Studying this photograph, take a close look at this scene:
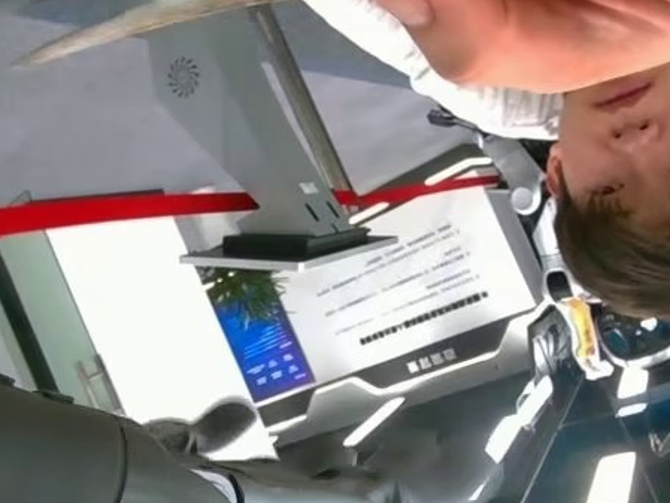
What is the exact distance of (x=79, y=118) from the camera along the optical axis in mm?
2533

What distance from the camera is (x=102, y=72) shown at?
2.299 metres

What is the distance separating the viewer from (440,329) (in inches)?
227.70

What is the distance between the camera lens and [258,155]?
1422 millimetres

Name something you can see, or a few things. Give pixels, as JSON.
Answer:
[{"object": "person", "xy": [666, 197]}]

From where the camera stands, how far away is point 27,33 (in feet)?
6.396
